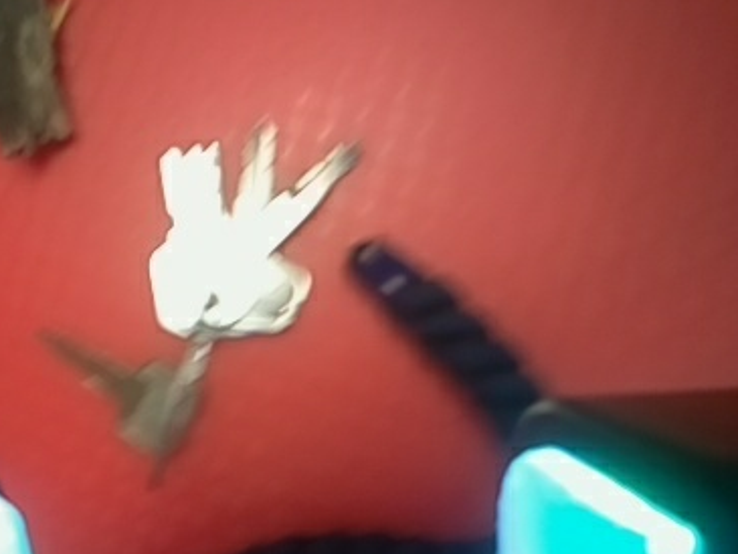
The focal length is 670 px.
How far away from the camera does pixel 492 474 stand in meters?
0.18

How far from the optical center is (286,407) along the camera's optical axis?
0.18 metres

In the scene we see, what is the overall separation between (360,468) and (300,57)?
0.367ft

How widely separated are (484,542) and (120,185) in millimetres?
135

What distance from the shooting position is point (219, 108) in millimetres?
180

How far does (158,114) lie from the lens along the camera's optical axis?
0.18m

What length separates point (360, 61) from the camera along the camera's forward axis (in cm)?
18.2

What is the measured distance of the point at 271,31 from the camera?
18.2 centimetres

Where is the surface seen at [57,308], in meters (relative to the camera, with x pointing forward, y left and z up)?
(0.176, 0.086, -0.009)

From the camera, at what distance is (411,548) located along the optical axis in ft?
0.55

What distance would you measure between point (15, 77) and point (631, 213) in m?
0.17

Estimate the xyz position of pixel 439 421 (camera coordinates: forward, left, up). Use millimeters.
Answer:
(178, -19, -38)

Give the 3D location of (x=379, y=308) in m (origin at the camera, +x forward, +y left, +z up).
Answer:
(0.176, -0.003, -0.008)

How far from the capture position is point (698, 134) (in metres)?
0.18

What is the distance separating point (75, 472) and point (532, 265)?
135mm

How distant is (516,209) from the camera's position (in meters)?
0.18

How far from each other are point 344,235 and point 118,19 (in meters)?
0.09

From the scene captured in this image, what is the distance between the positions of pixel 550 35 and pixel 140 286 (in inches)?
5.14
